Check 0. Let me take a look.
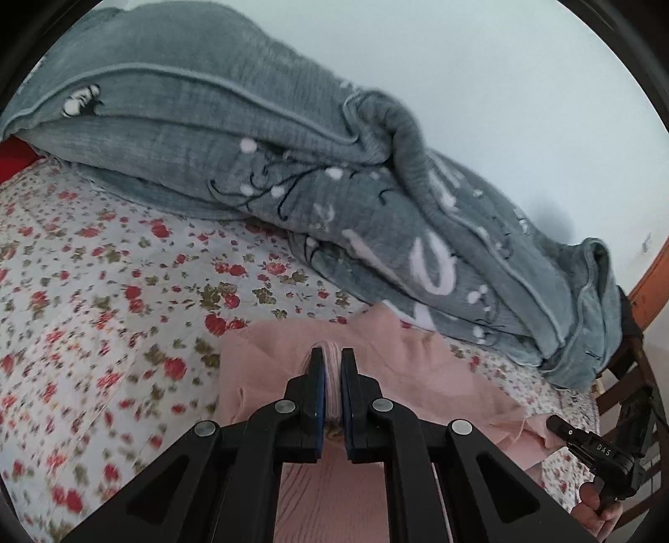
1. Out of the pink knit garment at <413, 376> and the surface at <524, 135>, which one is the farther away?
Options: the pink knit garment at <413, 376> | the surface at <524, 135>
the surface at <524, 135>
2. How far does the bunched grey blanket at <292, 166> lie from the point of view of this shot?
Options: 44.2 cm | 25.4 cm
25.4 cm
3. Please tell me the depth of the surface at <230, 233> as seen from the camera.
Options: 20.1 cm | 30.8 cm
30.8 cm
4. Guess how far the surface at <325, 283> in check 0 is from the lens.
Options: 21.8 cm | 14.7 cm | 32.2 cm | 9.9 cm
32.2 cm
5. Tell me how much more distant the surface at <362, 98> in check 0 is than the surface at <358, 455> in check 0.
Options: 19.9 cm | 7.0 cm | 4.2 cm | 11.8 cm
19.9 cm
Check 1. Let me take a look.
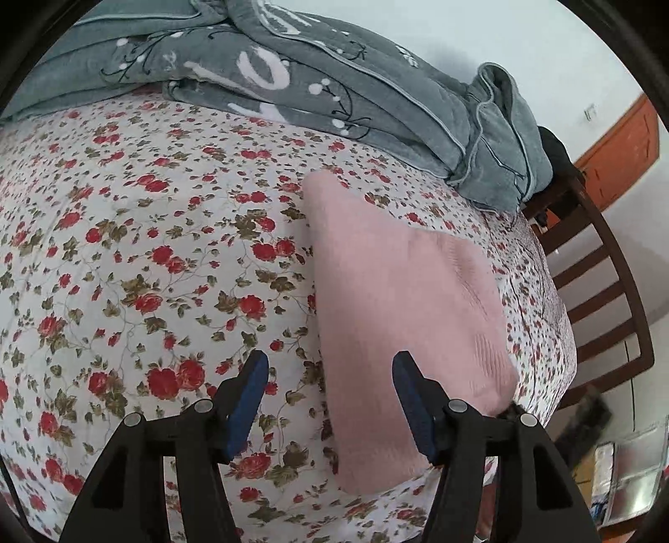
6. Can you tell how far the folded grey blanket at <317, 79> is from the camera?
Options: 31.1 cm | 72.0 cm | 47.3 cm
31.1 cm
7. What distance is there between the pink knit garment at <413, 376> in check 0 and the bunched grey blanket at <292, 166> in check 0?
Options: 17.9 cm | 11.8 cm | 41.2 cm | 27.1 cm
27.1 cm
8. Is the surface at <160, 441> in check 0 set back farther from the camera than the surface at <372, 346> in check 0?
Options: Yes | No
No
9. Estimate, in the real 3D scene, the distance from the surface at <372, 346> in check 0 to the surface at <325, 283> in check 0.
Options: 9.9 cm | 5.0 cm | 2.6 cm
9.9 cm
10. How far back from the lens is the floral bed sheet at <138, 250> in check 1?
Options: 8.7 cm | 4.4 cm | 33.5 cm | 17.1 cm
17.1 cm
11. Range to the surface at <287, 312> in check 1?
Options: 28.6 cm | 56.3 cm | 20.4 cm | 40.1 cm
20.4 cm
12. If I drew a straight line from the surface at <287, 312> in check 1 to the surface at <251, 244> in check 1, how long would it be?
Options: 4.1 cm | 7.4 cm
7.4 cm
